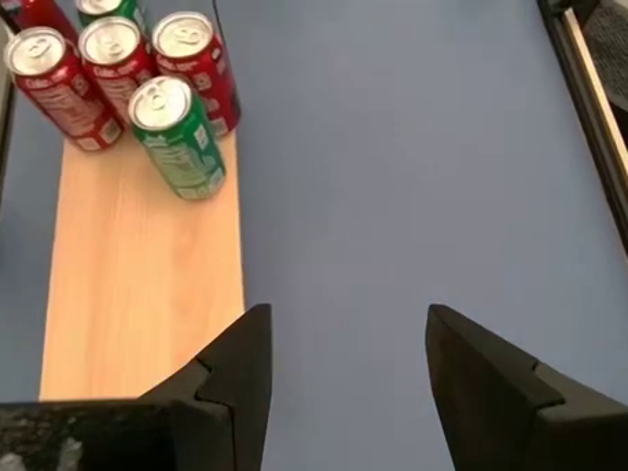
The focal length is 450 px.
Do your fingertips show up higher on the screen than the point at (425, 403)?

yes

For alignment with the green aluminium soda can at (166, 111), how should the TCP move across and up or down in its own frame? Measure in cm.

left by 13.4 centimeters, up by 3.3 centimeters

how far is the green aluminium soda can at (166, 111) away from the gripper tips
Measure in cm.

32.2 centimeters

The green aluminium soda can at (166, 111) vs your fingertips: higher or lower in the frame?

higher

